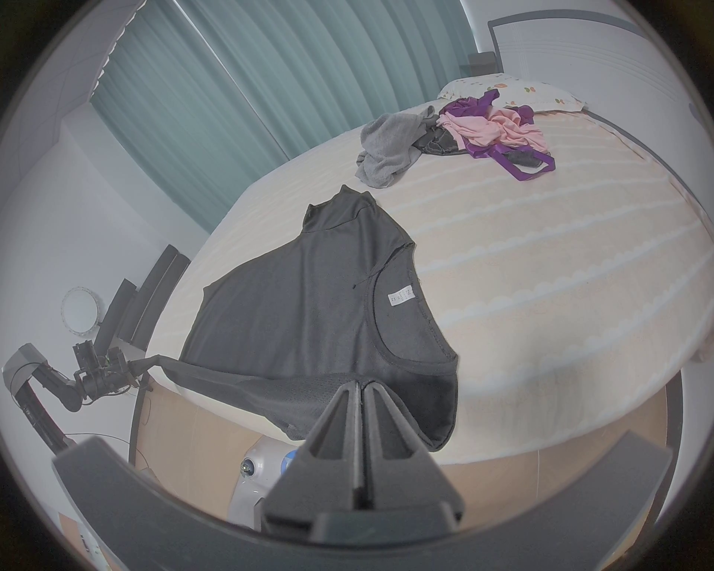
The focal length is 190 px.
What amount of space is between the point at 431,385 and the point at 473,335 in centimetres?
6.8

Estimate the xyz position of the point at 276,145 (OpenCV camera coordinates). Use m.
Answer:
(-0.707, -1.235, 1.391)

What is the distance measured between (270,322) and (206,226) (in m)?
2.89

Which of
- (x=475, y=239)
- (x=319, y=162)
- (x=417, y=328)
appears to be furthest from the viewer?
(x=319, y=162)

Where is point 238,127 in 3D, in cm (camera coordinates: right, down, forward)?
(-104.5, -140.0, 123.4)

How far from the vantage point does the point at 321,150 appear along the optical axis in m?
0.96

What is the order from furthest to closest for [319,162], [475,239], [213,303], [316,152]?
[316,152], [319,162], [213,303], [475,239]

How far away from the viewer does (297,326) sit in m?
0.28

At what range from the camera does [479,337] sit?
173mm

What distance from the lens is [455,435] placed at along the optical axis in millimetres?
137

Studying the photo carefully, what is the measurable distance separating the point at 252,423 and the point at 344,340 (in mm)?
199

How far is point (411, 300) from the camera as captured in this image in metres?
0.23

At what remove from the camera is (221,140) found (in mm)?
1314

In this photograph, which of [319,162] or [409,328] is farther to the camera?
[319,162]

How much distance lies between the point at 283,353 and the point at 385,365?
0.15 m

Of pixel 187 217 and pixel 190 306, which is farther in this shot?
pixel 187 217

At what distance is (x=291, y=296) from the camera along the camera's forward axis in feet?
1.05

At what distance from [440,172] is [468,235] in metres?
0.20

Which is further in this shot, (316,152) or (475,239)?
(316,152)

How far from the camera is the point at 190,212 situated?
6.590 feet

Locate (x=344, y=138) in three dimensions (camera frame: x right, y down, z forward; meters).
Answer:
(-0.064, -0.827, 0.924)

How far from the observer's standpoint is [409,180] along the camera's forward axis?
38.3cm

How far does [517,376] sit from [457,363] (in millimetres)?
61
